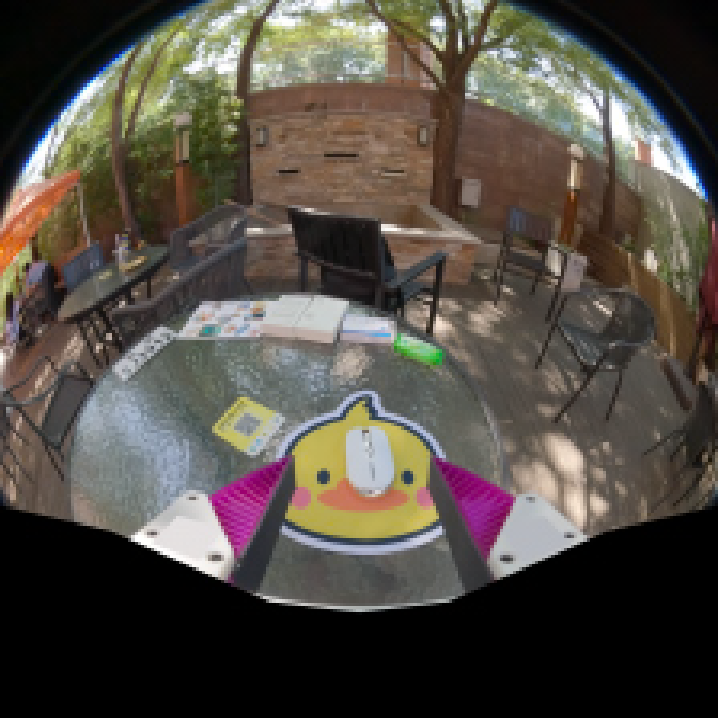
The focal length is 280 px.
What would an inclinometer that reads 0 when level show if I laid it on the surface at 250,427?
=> Approx. 0°.
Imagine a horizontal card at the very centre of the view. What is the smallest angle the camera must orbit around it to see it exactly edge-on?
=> Approx. 41°.
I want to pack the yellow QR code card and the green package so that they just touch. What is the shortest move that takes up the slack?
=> Approx. 23.6cm.
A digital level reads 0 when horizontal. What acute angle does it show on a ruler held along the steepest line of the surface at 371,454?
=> Approx. 10°.
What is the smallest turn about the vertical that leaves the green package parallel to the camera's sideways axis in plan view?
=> Approx. 24°.
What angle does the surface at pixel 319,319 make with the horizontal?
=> Approx. 2°.
